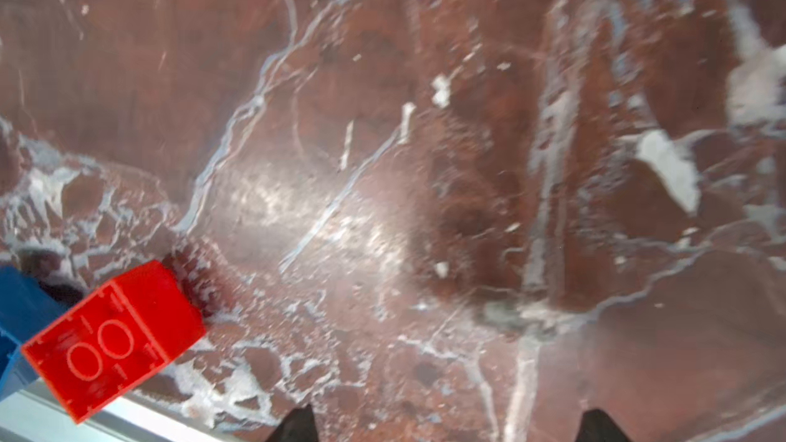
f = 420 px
direction to move the red lego brick located at (x=130, y=328) to reach the marble, left or right: right
Vertical direction in the photo, the red lego brick located at (x=130, y=328) to the marble: up.
